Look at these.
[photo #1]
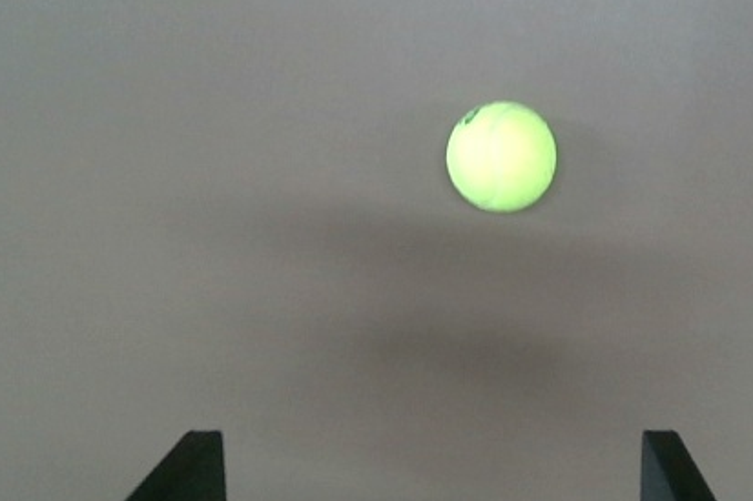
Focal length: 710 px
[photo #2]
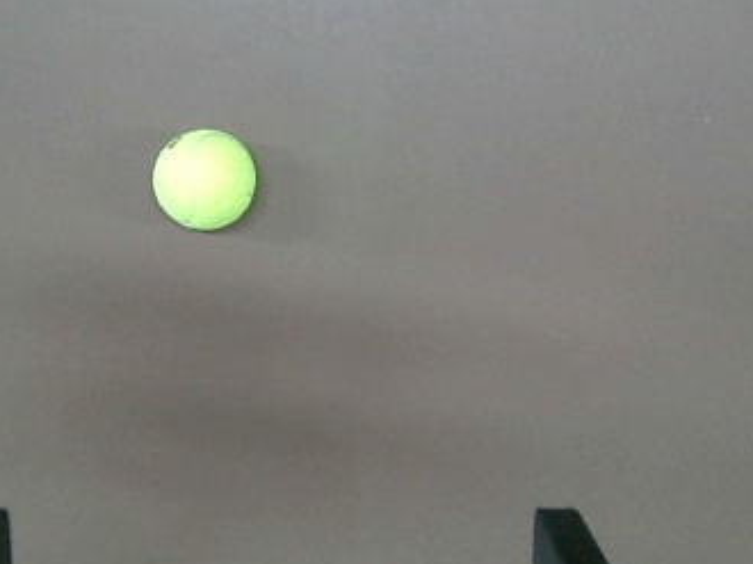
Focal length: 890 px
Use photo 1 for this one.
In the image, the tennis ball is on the right.
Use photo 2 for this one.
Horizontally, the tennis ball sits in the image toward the left.
